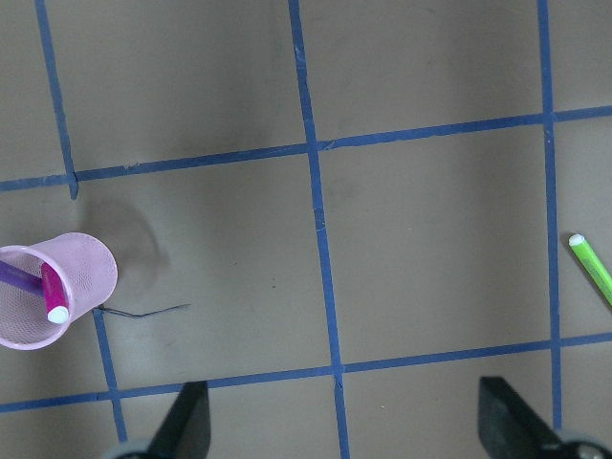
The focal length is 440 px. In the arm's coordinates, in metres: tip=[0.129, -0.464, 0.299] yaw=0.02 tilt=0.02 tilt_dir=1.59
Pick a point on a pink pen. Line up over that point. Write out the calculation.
Pink pen: pixel (54, 295)
Going straight down, the gripper lands at: (320, 258)
Error right in the picture ≈ -0.225 m
Error up in the picture ≈ -0.009 m
Picture right, in the arm's axes = (cos(yaw), sin(yaw)) = (cos(0.02), sin(0.02)) = (1.000, 0.020)
Picture up, in the arm's axes = (-sin(yaw), cos(yaw)) = (-0.020, 1.000)
Move = error right · picture right + error up · picture up = -0.225 · (1.000, 0.020) + (-0.009) · (-0.020, 1.000) = (-0.225, -0.013) m
Target = tip + move = (0.129, -0.464) + (-0.225, -0.013) = (-0.096, -0.477) m
Distance to move = √((-0.225)² + (-0.013)²) = 0.225 m
Lined up before the move (within 0.02 m)? 0.225 ≥ 0.02, so no
